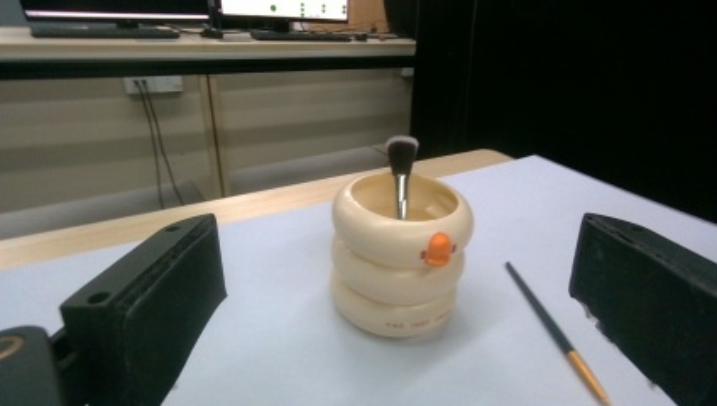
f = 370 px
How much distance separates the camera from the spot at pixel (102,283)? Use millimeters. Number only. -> 61
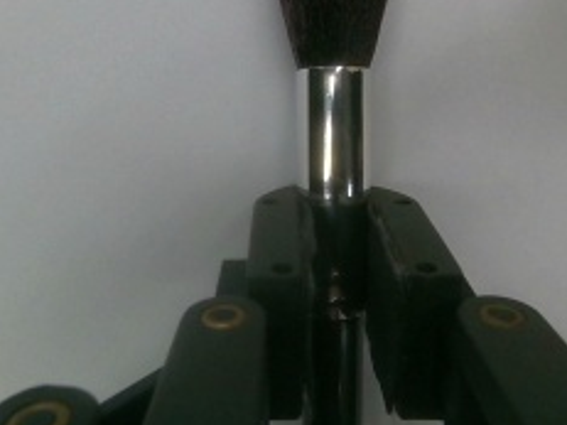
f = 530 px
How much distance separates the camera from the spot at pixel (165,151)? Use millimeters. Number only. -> 103
